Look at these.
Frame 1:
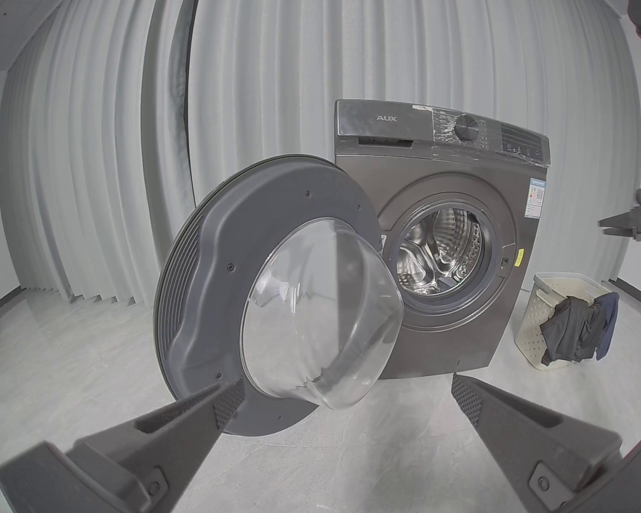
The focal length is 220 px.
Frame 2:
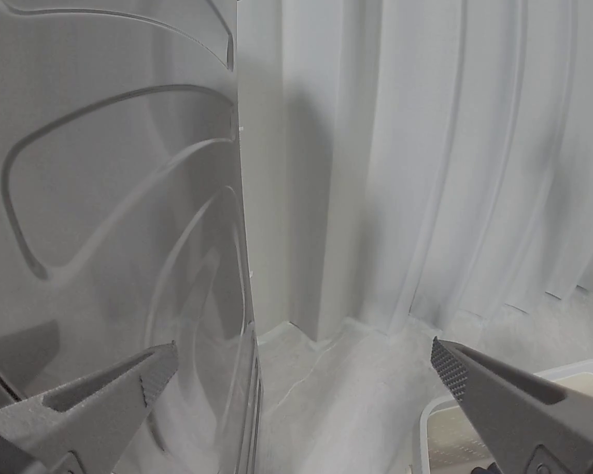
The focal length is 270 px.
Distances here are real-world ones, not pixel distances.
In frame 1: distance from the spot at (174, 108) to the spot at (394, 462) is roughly 1.593 m
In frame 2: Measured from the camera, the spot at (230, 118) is 0.295 m away.
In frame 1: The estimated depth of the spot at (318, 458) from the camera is 0.461 m.
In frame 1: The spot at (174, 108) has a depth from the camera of 0.843 m.
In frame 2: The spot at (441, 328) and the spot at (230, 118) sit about 0.866 m from each other.
